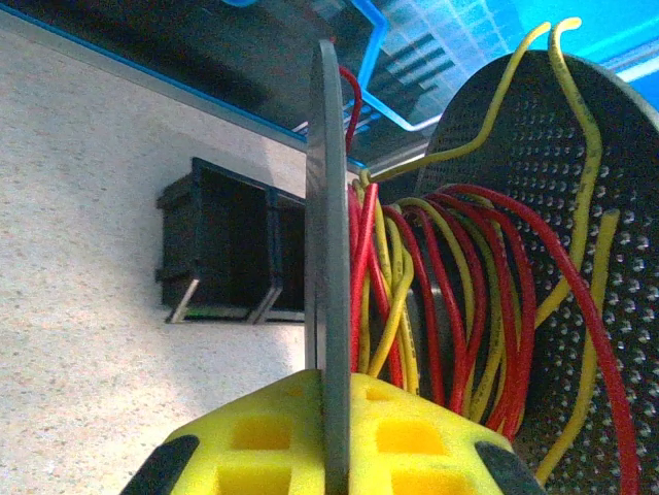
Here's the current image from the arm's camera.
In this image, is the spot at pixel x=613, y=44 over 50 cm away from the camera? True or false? true
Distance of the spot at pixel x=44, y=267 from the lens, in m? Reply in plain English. Measured from the camera, the spot at pixel x=44, y=267 is 0.373 m away.
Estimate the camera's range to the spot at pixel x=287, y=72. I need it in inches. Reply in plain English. Seen from the camera, the spot at pixel x=287, y=72 lies at a depth of 23.7 in.
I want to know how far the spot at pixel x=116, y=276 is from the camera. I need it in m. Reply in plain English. From where the picture was taken, the spot at pixel x=116, y=276 is about 0.426 m away.
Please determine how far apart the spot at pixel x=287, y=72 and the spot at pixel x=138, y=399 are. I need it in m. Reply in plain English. The straight-line distance between the spot at pixel x=287, y=72 and the spot at pixel x=138, y=399 is 0.481 m.
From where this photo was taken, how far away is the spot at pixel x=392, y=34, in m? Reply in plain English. From the lens, the spot at pixel x=392, y=34 is about 0.561 m away.
